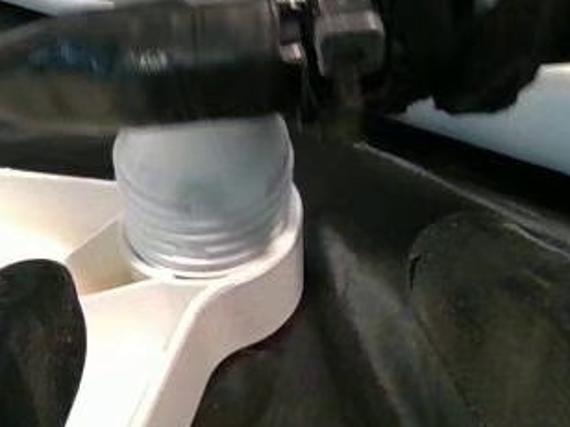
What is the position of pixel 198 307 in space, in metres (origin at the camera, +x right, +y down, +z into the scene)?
(-0.021, 0.022, 0.178)

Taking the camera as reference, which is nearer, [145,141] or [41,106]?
[41,106]

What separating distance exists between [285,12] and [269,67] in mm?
12

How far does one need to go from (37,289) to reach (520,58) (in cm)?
10.0

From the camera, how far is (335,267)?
0.731 ft

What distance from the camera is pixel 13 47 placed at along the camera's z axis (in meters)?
0.131

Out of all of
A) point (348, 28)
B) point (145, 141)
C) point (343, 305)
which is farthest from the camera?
point (343, 305)

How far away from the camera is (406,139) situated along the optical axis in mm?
258

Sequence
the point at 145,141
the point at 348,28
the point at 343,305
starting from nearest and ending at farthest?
the point at 348,28
the point at 145,141
the point at 343,305

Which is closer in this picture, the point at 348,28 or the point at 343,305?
the point at 348,28

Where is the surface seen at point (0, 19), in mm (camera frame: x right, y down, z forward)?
(-127, -87, 322)

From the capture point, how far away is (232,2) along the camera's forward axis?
133 mm

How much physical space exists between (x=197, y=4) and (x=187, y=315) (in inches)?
2.97

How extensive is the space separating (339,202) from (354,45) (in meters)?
0.116

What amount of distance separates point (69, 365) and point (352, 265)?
0.139 m

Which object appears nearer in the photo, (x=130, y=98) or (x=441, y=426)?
(x=130, y=98)

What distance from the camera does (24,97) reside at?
13.2 centimetres

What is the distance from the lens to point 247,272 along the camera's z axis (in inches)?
7.35

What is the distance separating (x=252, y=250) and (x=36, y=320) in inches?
4.24

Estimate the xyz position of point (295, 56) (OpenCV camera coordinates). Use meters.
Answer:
(0.002, -0.028, 0.134)

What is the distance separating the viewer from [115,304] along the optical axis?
0.185 metres

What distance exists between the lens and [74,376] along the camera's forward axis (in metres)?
0.096

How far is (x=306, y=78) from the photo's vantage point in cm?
13.6
